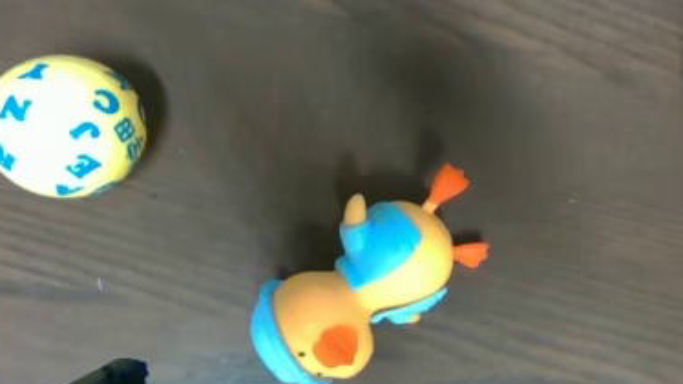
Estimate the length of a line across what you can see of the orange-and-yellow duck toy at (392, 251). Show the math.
Actual span ≈ 12.4 cm
Edge pixels: (267, 367), (468, 182)
Apparent span = sqrt((468 - 267)^2 + (367 - 182)^2) = 273 px
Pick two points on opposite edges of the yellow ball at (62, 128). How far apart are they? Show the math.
Actual span ≈ 6.2 cm
Edge pixels: (62, 55), (62, 196)
Apparent span = 196 - 55 = 141 px
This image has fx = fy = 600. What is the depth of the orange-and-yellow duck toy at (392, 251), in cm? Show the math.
Distance = focal length * actual span / apparent span = 600 * 12.4 / 273 = 27.3 cm
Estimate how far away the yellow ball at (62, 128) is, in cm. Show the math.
Distance = focal length * actual span / apparent span = 600 * 6.2 / 141 = 26.4 cm
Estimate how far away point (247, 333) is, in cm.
29.5
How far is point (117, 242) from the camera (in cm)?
29.5
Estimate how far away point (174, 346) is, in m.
0.29
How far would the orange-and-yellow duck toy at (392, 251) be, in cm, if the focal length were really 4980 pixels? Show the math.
Distance = focal length * actual span / apparent span = 4980 * 12.4 / 273 = 226.2 cm
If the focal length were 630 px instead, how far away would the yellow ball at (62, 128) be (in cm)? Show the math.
Distance = focal length * actual span / apparent span = 630 * 6.2 / 141 = 27.7 cm
